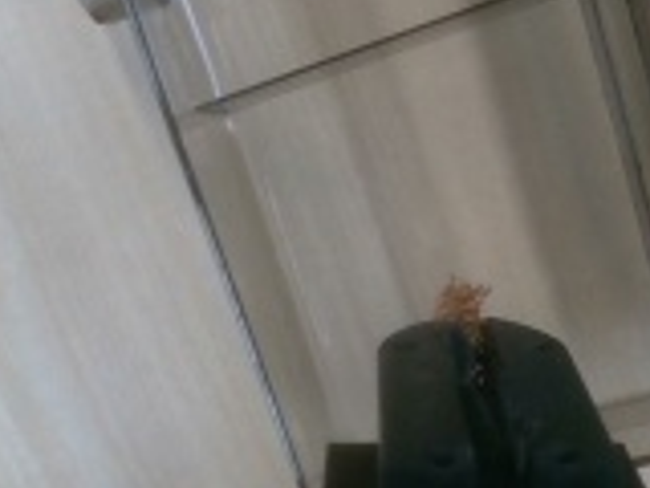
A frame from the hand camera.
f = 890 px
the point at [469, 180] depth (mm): 191
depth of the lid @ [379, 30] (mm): 189
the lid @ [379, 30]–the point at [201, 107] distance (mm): 42
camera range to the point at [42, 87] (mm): 200
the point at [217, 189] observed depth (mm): 198
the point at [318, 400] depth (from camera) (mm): 201
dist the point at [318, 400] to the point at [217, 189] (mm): 53
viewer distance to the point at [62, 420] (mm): 210
